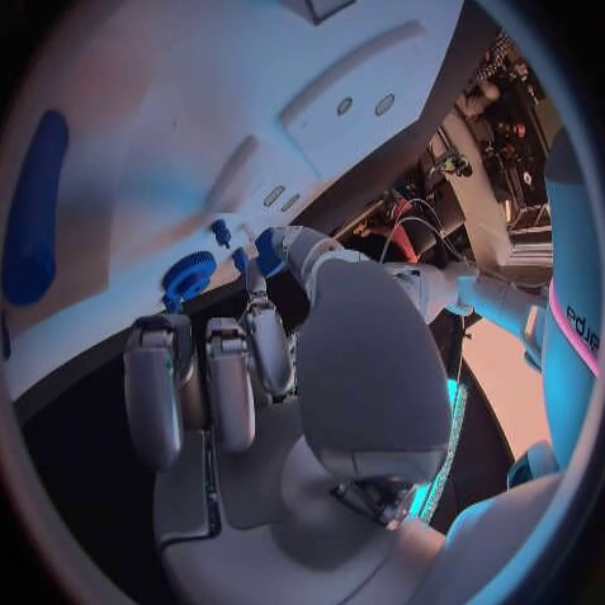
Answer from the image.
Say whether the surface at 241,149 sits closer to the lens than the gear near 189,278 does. yes
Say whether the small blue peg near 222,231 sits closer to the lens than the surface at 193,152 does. no
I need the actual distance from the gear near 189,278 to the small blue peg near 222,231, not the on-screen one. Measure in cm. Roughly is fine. about 6 cm
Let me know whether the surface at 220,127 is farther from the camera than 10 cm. no
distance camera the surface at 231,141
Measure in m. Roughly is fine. about 0.07 m
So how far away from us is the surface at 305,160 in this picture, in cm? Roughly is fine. about 13 cm
